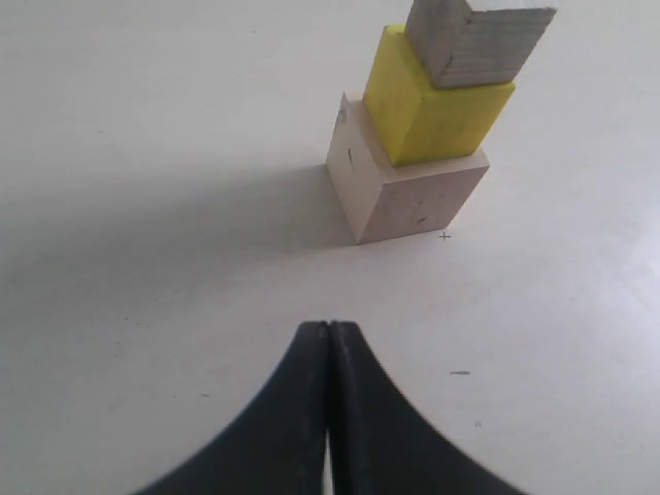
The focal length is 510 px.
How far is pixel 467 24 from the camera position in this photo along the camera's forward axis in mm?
241

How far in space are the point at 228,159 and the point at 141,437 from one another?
20.7 cm

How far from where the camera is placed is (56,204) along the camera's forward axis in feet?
1.15

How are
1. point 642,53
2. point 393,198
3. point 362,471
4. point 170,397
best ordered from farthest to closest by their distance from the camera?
1. point 642,53
2. point 393,198
3. point 170,397
4. point 362,471

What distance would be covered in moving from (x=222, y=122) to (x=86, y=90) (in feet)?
0.36

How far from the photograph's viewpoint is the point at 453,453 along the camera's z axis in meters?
0.07

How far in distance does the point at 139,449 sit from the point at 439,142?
0.811ft

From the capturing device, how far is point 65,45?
43.5cm

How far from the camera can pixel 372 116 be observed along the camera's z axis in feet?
1.10

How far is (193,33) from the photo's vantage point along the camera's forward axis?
472 mm

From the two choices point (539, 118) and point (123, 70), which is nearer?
point (123, 70)

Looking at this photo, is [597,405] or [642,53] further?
[642,53]

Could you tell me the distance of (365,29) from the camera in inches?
20.61

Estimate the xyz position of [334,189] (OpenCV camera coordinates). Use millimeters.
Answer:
(5, -28, 403)

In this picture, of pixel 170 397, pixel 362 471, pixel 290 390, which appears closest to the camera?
pixel 362 471

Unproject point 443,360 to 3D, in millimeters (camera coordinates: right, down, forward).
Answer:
(77, 91, 340)

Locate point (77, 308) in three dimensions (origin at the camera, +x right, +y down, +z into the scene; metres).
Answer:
(-0.154, 0.052, 0.315)

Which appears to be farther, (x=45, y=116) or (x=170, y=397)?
(x=45, y=116)

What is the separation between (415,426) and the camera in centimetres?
7.5

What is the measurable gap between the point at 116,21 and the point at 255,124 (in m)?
0.17

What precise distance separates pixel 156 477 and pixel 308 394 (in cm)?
23.6

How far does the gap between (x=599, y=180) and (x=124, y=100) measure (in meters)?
0.42

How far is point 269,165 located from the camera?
0.41m
